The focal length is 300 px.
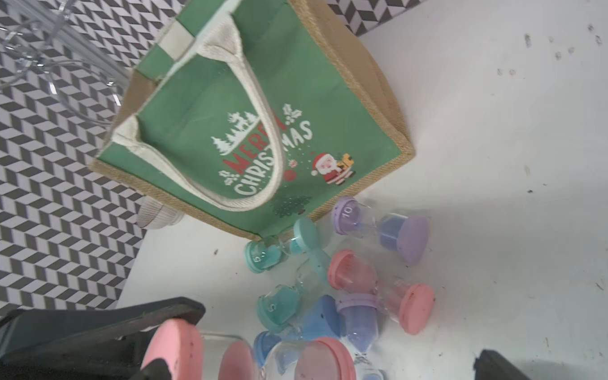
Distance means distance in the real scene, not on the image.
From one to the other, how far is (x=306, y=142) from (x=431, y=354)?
0.227 metres

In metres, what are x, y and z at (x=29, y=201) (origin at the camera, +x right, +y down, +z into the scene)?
(-0.572, 0.023, 0.617)

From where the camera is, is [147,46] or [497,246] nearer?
[497,246]

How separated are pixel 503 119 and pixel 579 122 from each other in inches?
2.42

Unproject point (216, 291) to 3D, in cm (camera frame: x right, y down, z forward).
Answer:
(-13.7, 15.1, 46.5)

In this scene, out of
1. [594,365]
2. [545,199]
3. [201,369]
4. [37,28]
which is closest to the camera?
[201,369]

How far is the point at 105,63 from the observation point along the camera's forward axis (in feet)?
2.379

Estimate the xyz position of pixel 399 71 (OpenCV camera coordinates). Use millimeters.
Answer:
(142, -161, 450)

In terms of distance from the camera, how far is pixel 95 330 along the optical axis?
12.5cm

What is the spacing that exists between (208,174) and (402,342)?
0.251m

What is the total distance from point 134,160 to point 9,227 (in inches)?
20.40

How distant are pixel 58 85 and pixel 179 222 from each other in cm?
39.8

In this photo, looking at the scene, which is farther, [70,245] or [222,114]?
[70,245]

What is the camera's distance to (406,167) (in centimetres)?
36.4

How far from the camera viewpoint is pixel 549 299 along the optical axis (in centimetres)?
22.9

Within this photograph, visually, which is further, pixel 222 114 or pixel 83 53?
pixel 83 53

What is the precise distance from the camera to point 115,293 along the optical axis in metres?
0.727

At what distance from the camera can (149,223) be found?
608 millimetres

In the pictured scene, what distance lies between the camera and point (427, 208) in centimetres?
32.5

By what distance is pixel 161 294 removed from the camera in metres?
0.560

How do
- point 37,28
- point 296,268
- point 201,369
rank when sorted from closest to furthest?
point 201,369, point 296,268, point 37,28

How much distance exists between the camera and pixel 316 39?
263mm
